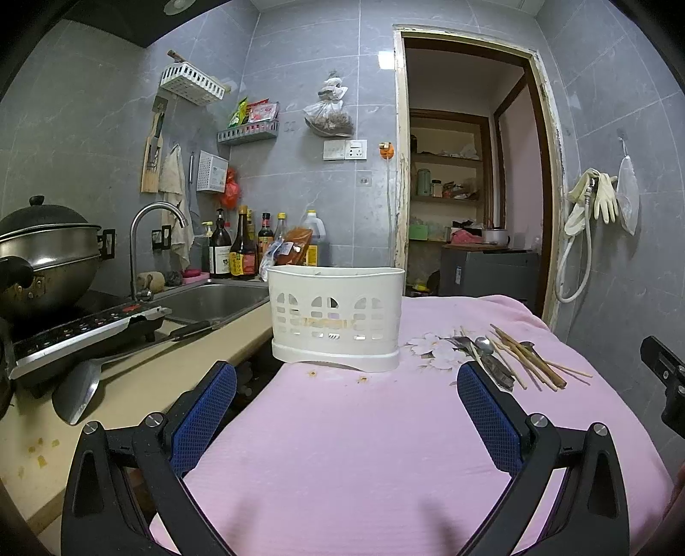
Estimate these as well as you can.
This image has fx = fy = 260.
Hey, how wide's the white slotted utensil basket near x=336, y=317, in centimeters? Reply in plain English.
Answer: From the image, the width of the white slotted utensil basket near x=336, y=317 is estimated at 17.7 centimeters.
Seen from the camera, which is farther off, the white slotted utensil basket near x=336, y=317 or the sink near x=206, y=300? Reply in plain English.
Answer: Measured from the camera, the farther of the white slotted utensil basket near x=336, y=317 and the sink near x=206, y=300 is the sink.
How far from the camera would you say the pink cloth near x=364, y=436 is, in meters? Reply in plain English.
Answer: The pink cloth near x=364, y=436 is at a depth of 0.211 meters.
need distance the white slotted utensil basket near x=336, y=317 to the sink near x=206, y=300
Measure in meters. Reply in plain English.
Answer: The estimated distance from the sink near x=206, y=300 to the white slotted utensil basket near x=336, y=317 is 0.670 meters.
